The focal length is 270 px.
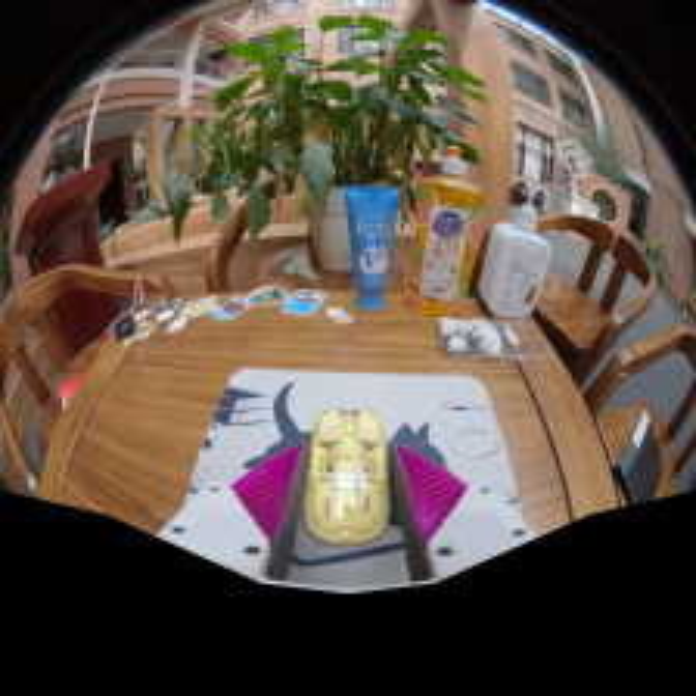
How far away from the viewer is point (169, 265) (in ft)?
4.576

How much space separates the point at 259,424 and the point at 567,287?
120.0 centimetres

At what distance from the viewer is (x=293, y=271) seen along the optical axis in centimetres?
86.9

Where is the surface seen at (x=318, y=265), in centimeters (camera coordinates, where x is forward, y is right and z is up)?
(88.4, -10.1, 27.4)

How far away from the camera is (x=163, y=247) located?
146.5 centimetres

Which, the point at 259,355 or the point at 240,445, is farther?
the point at 259,355

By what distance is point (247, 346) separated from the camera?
303 mm

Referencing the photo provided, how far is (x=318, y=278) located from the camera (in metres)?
0.824

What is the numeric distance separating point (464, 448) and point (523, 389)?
110 mm

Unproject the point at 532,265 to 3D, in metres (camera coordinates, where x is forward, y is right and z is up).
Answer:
(0.284, 0.242, 0.107)

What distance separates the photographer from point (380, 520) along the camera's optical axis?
14.7 centimetres

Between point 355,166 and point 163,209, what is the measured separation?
252.7 centimetres

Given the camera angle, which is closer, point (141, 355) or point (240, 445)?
point (240, 445)

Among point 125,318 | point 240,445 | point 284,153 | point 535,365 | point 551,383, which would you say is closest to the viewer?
point 240,445

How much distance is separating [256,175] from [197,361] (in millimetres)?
621

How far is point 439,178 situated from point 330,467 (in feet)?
0.992

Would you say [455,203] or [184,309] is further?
[184,309]

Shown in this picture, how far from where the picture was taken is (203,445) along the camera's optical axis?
0.200 meters

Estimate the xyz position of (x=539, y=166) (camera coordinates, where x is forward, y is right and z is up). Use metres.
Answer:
(4.623, 5.232, 4.967)

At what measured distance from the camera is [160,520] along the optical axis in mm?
140

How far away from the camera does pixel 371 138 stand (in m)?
0.537

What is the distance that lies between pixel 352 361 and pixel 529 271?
10.32 inches

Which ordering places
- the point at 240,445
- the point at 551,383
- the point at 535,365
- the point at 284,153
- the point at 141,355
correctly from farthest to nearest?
the point at 284,153
the point at 141,355
the point at 535,365
the point at 551,383
the point at 240,445
